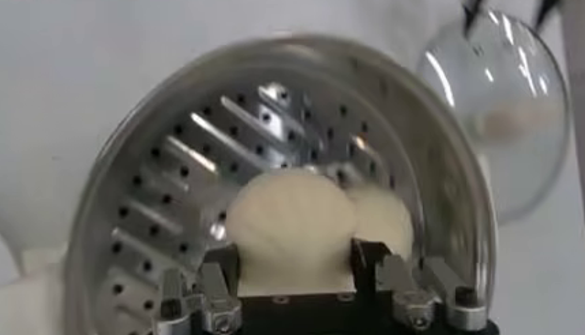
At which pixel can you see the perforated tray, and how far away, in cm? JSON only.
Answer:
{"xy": [154, 219], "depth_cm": 31.5}

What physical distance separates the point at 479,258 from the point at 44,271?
0.975 feet

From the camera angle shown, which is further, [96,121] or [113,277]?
[96,121]

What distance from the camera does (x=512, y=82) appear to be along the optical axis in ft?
2.024

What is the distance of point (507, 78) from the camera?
2.017ft

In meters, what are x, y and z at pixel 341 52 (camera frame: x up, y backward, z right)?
(0.077, -0.299, 0.032)

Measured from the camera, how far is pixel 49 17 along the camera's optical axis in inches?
16.11

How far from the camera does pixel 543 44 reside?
2.067ft

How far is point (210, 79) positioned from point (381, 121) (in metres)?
0.148

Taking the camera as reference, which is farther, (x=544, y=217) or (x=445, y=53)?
(x=544, y=217)

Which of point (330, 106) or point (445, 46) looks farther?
point (445, 46)

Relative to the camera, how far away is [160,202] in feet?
1.036

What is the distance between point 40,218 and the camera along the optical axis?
0.418m

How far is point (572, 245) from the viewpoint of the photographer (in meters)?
0.679

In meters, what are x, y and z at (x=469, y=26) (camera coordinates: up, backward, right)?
(0.155, -0.494, 0.194)

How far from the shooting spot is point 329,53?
305 mm

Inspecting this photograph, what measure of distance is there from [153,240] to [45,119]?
0.639ft

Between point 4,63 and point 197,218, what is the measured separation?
0.808 feet
